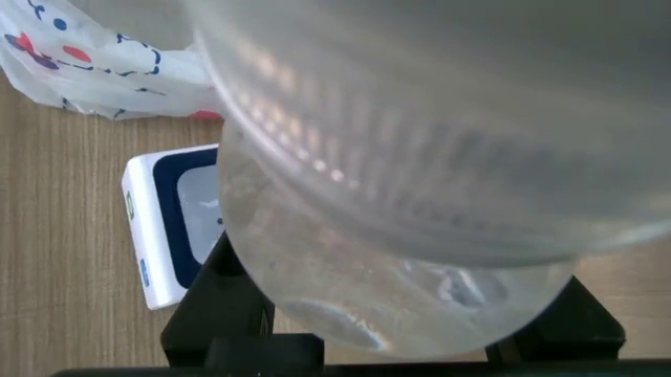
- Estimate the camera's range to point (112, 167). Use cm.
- It's roughly 25 cm from the lens.
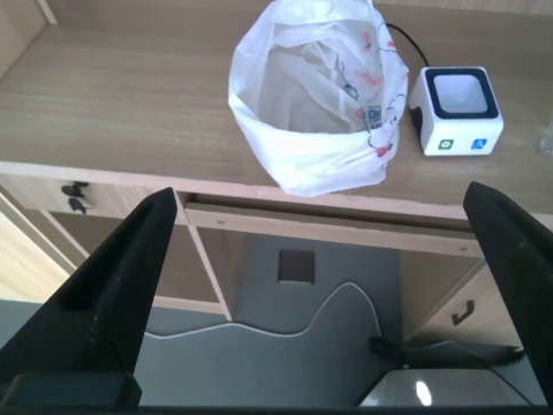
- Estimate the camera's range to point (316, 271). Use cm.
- It's roughly 115 cm from the lens.
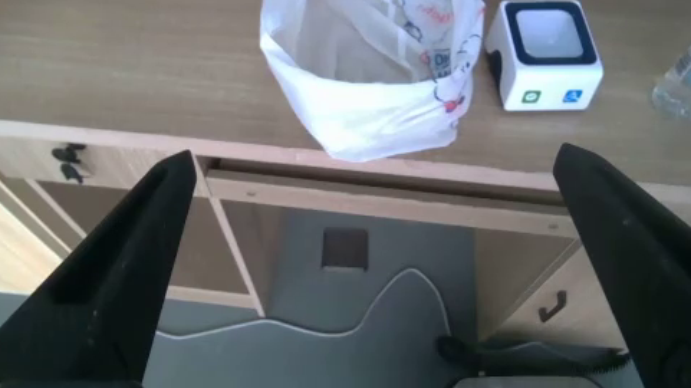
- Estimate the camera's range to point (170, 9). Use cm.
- It's roughly 59 cm from the lens.
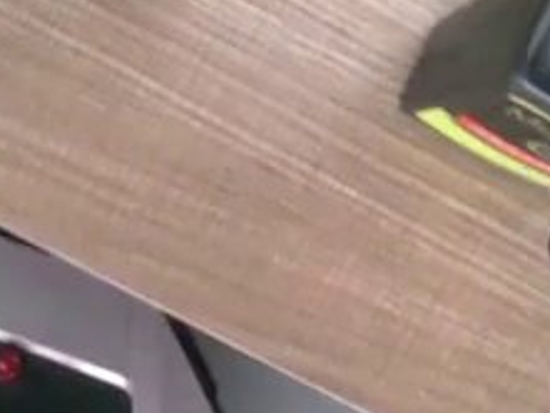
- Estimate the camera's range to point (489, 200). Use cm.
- It's roughly 28 cm from the lens.
